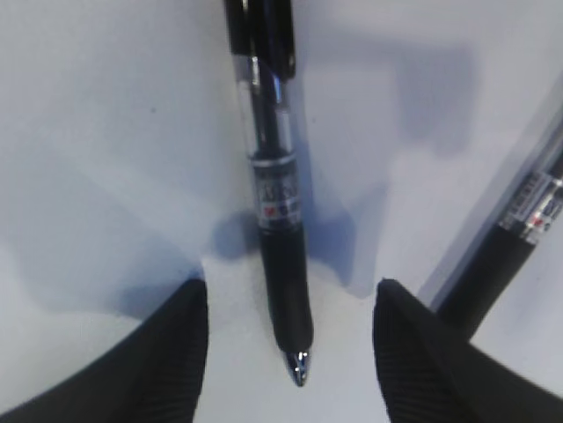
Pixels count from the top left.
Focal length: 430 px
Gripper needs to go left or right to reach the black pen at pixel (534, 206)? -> That's right.
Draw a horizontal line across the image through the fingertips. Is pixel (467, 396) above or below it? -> Pixel (467, 396) appears below the fingertips in the image.
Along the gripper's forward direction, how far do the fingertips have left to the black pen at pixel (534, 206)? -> Still 0.6 in.
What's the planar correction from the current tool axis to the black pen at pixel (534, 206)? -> Move the gripper 2.7 in to the right and 1.0 in up.
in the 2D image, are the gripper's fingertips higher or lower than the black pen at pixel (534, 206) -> In the 2D image, the gripper's fingertips appear lower than the black pen at pixel (534, 206).
